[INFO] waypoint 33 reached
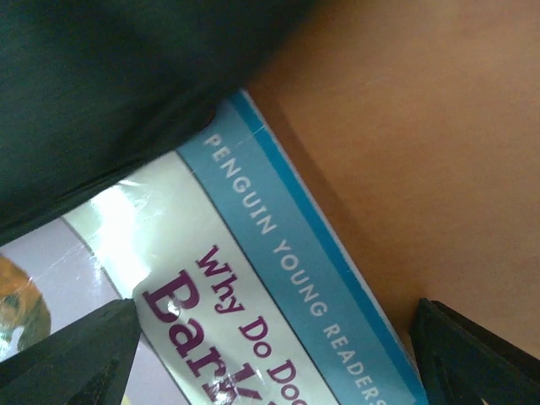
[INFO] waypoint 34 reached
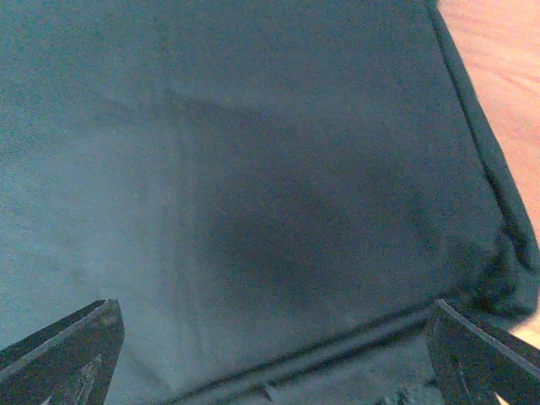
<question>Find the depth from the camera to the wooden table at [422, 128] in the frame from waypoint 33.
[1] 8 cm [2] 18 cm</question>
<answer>1</answer>
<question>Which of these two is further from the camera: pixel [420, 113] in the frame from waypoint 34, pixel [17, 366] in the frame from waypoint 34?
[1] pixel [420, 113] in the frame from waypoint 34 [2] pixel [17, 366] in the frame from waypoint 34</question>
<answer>1</answer>
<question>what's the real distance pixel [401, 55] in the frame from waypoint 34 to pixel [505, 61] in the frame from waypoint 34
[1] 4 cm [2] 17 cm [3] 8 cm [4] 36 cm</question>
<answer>3</answer>
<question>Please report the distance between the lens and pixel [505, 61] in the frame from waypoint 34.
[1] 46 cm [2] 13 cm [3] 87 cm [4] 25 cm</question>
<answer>4</answer>
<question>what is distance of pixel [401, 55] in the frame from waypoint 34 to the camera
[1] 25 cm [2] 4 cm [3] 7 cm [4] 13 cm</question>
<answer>1</answer>
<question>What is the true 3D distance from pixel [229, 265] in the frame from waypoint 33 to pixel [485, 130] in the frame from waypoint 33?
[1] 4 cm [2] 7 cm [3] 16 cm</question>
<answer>2</answer>
